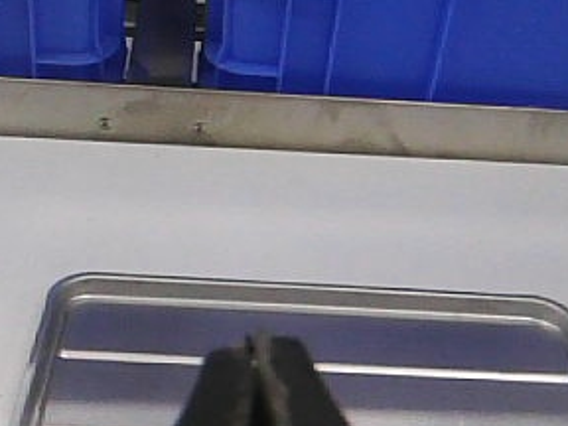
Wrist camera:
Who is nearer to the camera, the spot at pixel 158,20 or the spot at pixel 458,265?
spot at pixel 458,265
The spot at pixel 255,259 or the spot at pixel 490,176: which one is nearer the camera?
spot at pixel 255,259
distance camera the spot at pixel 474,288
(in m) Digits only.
0.483
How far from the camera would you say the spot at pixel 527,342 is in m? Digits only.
0.445
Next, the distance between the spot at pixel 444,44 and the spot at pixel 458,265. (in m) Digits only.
0.145
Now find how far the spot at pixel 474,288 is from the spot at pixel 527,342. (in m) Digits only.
0.046
